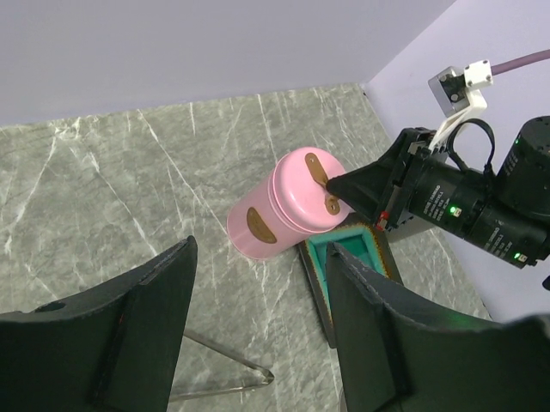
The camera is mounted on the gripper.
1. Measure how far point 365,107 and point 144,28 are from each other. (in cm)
Looks like 58.3 cm.
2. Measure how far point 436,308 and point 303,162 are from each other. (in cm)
Looks like 33.9 cm.
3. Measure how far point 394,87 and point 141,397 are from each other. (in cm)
Looks like 90.1 cm.
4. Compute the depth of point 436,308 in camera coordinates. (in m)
I'd say 0.078 m.
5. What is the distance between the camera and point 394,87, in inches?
Maybe 33.3 in.
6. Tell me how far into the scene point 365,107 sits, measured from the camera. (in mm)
About 839 mm from the camera.
